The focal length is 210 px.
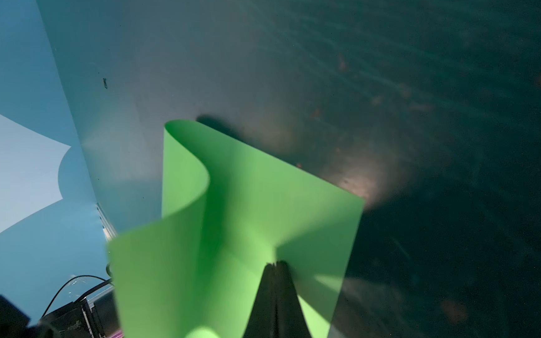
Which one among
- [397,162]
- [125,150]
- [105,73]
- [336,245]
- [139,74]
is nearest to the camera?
[397,162]

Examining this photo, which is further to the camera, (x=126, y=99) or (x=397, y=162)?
(x=126, y=99)

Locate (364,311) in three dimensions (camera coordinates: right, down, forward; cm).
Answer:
(3.2, 4.5, 7.3)

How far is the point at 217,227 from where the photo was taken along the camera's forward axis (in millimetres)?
124

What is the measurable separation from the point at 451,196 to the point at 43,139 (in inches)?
26.97

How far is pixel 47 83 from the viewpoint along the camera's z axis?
0.43 m

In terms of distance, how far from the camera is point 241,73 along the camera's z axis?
3.03 inches

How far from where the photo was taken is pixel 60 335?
331 mm

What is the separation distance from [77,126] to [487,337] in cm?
63.9

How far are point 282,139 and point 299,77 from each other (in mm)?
21

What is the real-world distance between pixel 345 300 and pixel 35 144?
2.183 ft

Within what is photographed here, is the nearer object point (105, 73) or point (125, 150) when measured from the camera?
point (105, 73)

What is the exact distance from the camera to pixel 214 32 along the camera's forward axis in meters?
0.08

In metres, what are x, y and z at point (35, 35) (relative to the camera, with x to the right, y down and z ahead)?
(-0.455, -0.241, 0.391)

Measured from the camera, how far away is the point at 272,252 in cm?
9.6

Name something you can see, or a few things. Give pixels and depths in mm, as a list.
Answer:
- sheet (245, 202): 99 mm

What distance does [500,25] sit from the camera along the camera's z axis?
1.37 inches

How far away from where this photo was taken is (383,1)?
0.04m
